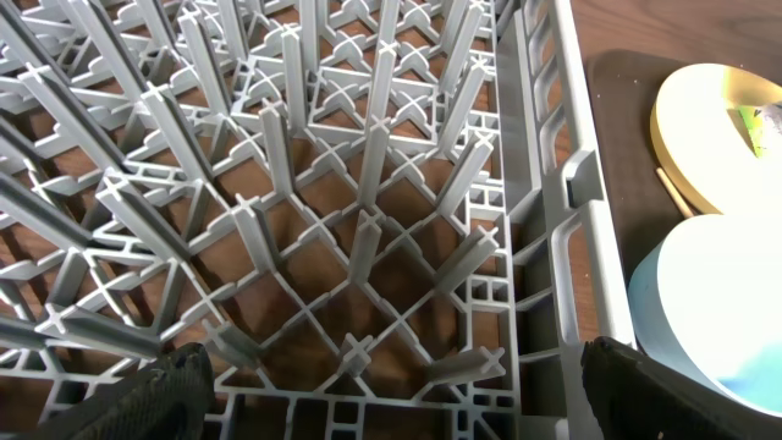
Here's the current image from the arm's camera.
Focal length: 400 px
Input: Is the pixel column number of the blue bowl @ (708, 304) higher than that of the image's centre column?
Output: yes
Input: If this picture were projected onto a translucent screen, which side would the blue bowl @ (708, 304) be on for someone watching from behind it: right or left?
Output: left
